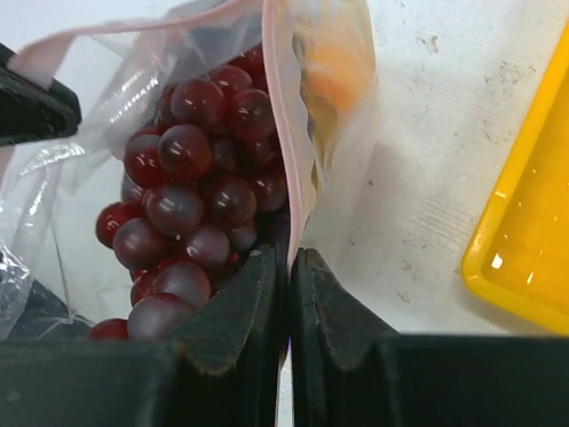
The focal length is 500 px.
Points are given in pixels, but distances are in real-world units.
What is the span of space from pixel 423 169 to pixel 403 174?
0.050ft

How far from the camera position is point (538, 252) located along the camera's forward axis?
1.150 ft

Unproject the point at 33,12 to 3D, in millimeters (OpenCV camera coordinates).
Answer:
(-272, -219, 532)

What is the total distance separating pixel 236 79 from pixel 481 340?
0.557 ft

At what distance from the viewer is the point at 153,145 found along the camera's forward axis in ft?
0.611

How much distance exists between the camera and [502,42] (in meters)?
0.385

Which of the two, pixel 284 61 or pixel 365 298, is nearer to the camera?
pixel 284 61

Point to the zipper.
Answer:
(271, 68)

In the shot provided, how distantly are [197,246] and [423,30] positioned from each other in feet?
1.033

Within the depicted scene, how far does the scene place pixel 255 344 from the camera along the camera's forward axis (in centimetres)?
8.3

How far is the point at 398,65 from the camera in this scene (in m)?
0.406

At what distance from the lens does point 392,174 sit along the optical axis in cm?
39.1

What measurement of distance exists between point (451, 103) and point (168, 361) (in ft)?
1.278

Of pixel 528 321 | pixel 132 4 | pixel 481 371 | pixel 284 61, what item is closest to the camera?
pixel 481 371

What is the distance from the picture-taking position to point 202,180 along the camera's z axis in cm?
19.0

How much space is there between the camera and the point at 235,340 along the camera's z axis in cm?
7.8

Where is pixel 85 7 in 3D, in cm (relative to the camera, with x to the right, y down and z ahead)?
(-20.8, -21.6, 51.3)

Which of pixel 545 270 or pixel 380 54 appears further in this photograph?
pixel 380 54
